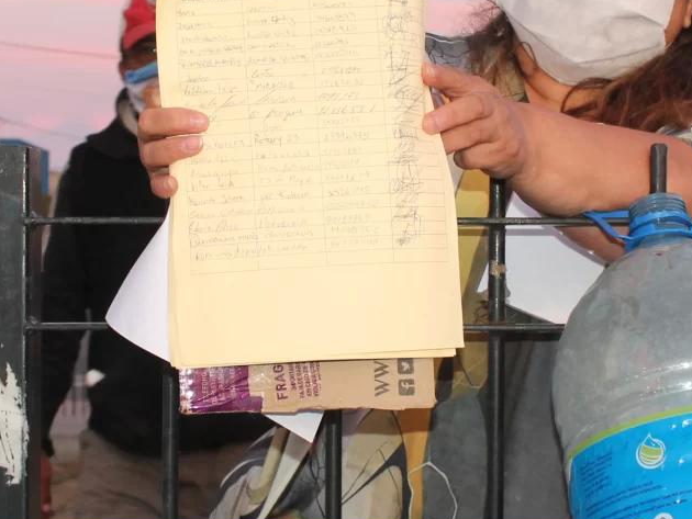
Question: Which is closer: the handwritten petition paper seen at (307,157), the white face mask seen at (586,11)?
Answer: handwritten petition paper

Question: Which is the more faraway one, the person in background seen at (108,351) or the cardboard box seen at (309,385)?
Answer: person in background

